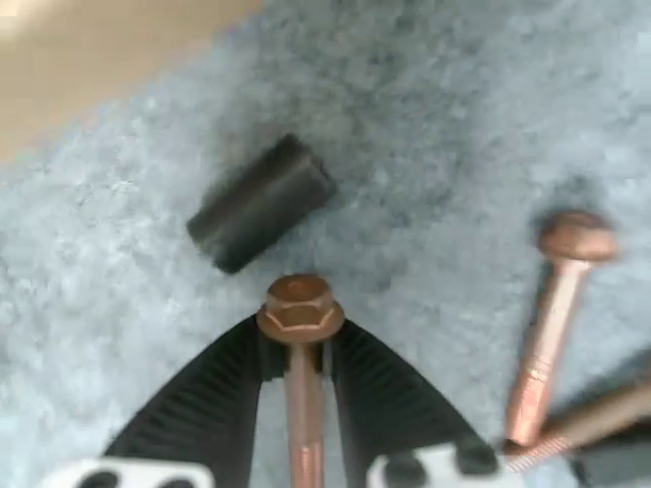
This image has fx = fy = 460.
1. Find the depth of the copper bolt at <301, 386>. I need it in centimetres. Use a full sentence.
In camera coordinates, the copper bolt at <301, 386> has a depth of 11.3 centimetres.
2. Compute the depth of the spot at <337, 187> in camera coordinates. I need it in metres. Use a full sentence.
The spot at <337, 187> lies at roughly 0.108 metres from the camera.
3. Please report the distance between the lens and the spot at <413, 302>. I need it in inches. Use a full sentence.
Along the camera's viewing axis, the spot at <413, 302> is 4.7 inches out.
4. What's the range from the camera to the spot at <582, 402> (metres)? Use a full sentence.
The range from the camera to the spot at <582, 402> is 0.130 metres.
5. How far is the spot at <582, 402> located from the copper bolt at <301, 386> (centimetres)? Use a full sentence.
Measured point to point, the spot at <582, 402> and the copper bolt at <301, 386> are 8.1 centimetres apart.
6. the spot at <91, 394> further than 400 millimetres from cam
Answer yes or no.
No
